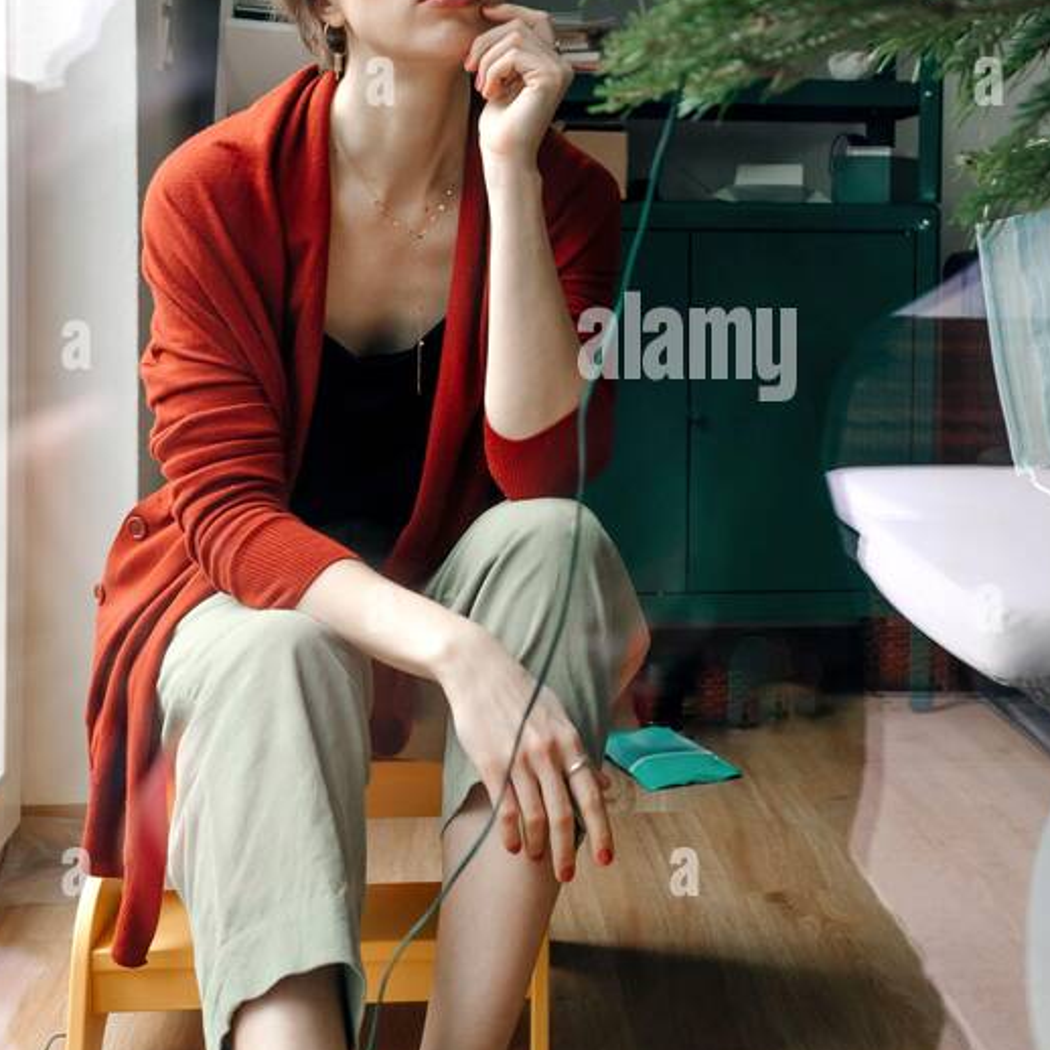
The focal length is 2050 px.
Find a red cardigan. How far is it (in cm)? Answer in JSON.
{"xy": [262, 432], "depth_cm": 152.3}
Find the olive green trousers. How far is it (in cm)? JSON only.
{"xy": [315, 751], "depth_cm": 146.0}
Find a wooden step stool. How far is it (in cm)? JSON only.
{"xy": [179, 976], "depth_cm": 165.6}
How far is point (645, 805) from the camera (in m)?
1.467
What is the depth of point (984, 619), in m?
1.337
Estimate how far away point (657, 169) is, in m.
1.156
